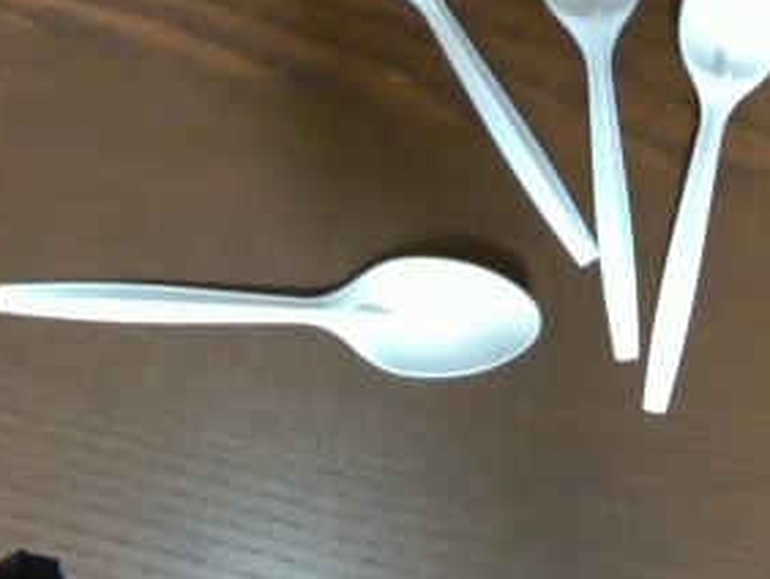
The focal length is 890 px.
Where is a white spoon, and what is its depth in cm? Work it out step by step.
Location: (435, 318)
Endpoints: (53, 318), (539, 318)
Span in the image = 539 - 53 = 486 px
Physical span ≈ 15.3 cm
Depth = focal length × physical span / span in the image = 890 × 15.3 / 486 = 28.0 cm
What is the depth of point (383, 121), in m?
0.289
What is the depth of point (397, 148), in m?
0.289
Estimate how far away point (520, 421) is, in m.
0.292
